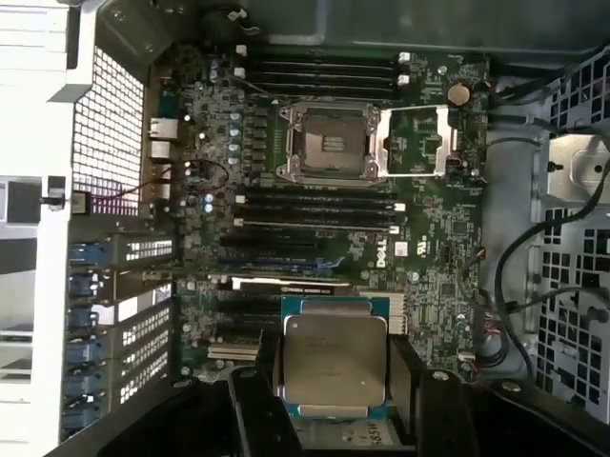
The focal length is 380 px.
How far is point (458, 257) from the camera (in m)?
0.35
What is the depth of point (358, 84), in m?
0.35
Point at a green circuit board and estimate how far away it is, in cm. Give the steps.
Pixel: (395, 233)
Opposite edges: (174, 212), (480, 212)
Apparent span = 480 - 174 = 306 px
Physical span ≈ 28.8 cm
Distance = focal length · physical span / apparent span = 380 · 28.8 / 306 = 35.8 cm
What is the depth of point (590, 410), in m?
0.29
